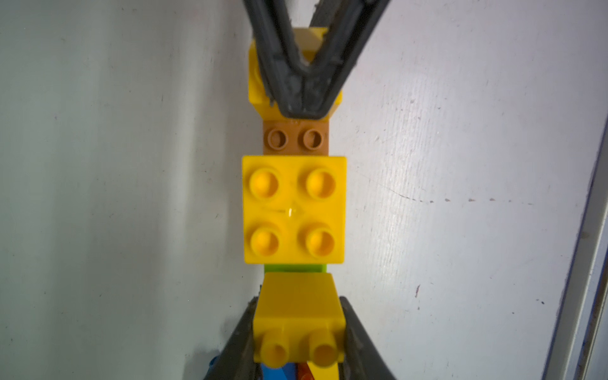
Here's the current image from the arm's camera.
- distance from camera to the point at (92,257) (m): 0.164
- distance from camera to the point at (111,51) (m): 0.151
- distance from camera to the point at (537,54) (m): 0.155
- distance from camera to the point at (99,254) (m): 0.163
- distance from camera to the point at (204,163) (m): 0.158
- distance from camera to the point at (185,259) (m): 0.164
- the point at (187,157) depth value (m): 0.158
